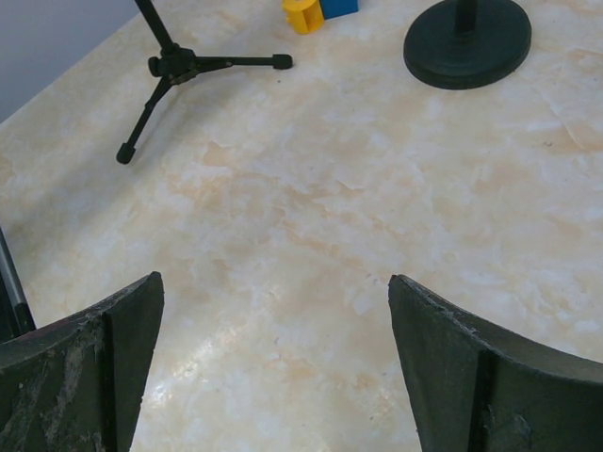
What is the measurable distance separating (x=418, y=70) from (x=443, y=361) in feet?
1.12

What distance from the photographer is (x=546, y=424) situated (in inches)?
2.45

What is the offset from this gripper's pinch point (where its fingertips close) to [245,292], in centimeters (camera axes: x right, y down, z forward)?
(-3.7, 3.4, 18.9)

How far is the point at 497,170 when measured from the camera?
32.5 cm

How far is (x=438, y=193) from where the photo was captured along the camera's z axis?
13.01 inches

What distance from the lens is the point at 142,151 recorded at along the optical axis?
44.9 centimetres

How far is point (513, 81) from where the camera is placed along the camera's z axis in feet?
1.18

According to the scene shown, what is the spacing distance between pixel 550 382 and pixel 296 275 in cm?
27.4

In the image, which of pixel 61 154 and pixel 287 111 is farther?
pixel 61 154

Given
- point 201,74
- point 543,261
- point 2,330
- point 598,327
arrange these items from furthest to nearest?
point 201,74, point 2,330, point 543,261, point 598,327

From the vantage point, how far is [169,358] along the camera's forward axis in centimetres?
32.9

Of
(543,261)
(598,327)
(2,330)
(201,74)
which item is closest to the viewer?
(598,327)

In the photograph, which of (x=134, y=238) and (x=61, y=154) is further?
(x=61, y=154)

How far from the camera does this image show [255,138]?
16.20 inches

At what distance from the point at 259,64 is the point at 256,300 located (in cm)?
26.1

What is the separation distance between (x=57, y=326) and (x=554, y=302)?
0.948 ft

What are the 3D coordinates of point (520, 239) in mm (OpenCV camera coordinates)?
(157, 10, 297)

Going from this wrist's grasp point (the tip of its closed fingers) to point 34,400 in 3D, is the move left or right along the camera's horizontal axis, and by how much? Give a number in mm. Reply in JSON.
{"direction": "left", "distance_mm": 38}

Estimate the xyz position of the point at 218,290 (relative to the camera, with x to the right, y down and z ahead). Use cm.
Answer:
(-7.2, 5.5, 34.5)

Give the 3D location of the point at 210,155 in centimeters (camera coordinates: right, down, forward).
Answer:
(-9.4, -7.2, 41.8)

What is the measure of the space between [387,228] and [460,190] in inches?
2.52

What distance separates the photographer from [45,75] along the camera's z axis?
0.60m

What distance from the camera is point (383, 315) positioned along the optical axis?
0.980ft

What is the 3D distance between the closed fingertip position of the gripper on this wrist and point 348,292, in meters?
0.17

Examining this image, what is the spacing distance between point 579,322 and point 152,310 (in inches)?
10.42

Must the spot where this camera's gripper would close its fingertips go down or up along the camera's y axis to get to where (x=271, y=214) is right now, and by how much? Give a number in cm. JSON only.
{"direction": "up", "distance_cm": 3.2}

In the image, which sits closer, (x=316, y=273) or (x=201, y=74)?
(x=316, y=273)
